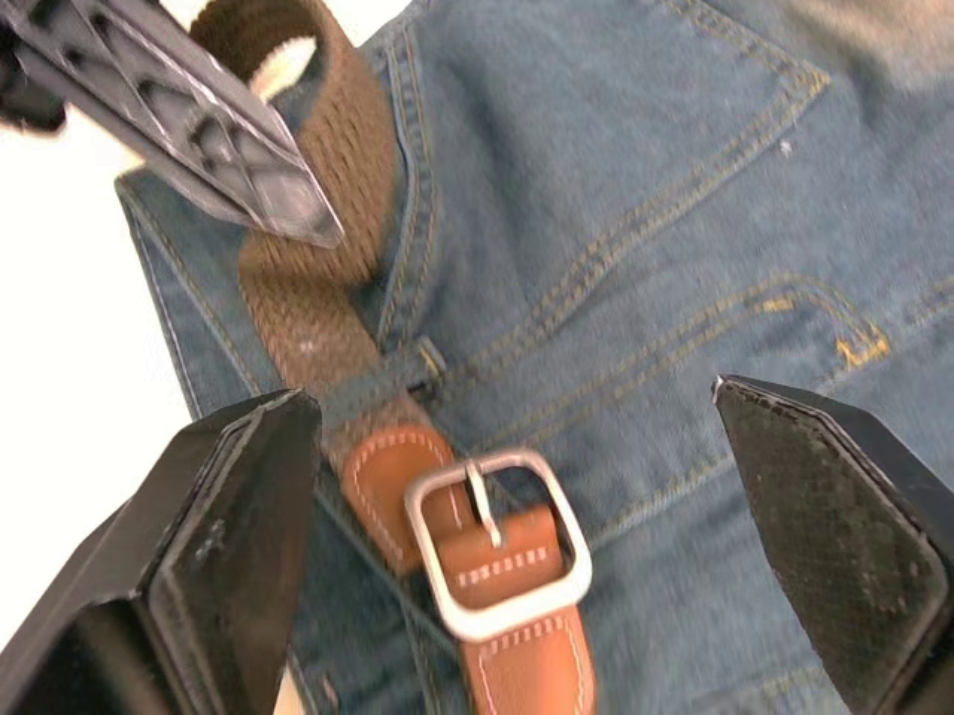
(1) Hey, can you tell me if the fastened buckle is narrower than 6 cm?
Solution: Yes.
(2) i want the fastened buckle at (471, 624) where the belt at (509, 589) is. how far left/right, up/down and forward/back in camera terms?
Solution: Right by 0.9 cm / up by 0.6 cm / forward by 0.7 cm.
